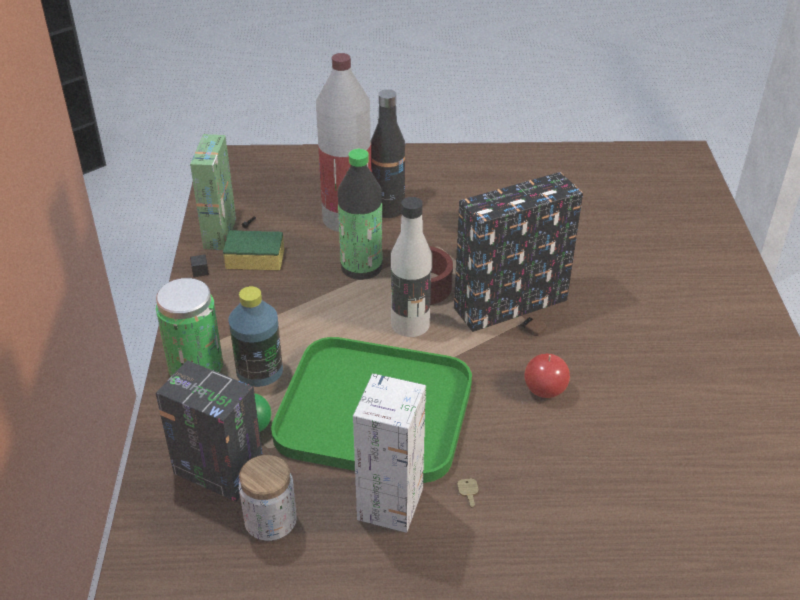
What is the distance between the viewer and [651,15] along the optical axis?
13.209 feet

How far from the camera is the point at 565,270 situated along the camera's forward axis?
1.56 meters

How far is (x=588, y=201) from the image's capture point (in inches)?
71.50

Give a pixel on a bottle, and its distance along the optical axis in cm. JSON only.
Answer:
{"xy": [411, 273], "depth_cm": 145.8}

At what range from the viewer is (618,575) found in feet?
4.00

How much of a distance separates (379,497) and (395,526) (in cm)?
5.5

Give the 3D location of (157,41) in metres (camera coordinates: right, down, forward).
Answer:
(-0.931, -0.992, 3.838)

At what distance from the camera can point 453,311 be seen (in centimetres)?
158.6

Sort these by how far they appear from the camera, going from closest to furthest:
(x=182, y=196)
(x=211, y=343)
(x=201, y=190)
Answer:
(x=211, y=343)
(x=201, y=190)
(x=182, y=196)

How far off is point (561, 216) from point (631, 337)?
0.740 ft

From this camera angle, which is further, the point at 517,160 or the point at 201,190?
the point at 517,160

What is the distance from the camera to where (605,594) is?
120.1 cm

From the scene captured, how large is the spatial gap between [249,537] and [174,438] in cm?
15.8

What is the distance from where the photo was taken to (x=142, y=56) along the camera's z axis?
3.75 m

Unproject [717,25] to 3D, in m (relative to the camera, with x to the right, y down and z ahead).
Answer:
(1.257, -1.087, 3.960)

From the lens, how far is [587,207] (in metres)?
1.80

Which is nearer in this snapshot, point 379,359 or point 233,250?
point 379,359

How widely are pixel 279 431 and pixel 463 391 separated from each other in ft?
0.89
